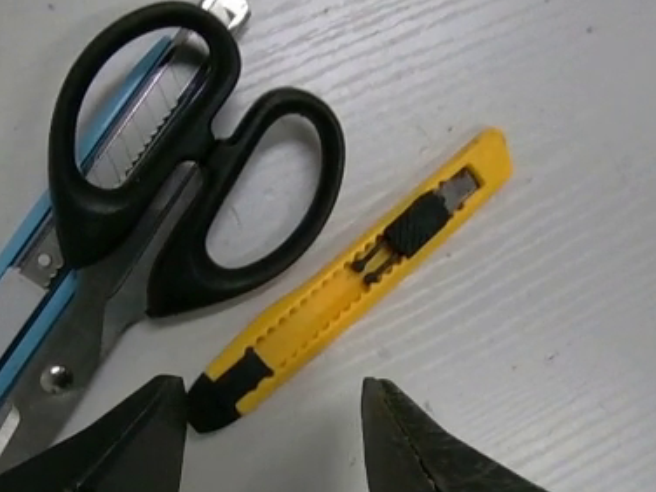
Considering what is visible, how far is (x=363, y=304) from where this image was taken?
0.545 ft

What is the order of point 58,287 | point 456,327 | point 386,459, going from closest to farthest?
point 386,459
point 58,287
point 456,327

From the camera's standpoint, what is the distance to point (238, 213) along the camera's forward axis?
166 millimetres

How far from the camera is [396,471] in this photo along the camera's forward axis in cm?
9.9

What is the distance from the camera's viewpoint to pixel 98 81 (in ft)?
0.531

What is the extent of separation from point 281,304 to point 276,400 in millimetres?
24

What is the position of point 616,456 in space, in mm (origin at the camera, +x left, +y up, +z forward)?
(-76, -56, 178)

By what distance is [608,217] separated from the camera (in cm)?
18.1

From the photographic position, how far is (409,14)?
17.5cm

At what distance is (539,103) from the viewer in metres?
0.179

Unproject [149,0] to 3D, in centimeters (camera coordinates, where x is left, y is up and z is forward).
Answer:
(4.2, 5.8, 16.6)

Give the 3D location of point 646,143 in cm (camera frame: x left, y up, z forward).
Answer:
(-8.2, 2.6, 18.3)

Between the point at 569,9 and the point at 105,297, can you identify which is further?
the point at 569,9

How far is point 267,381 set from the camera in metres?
0.159

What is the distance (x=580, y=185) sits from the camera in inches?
7.08

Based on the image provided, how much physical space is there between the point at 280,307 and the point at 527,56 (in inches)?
3.51

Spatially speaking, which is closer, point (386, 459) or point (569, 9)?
point (386, 459)

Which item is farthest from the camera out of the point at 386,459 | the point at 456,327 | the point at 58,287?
the point at 456,327

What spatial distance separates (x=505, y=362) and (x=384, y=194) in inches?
2.08

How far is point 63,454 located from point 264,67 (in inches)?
4.20

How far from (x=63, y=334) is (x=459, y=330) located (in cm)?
9.6
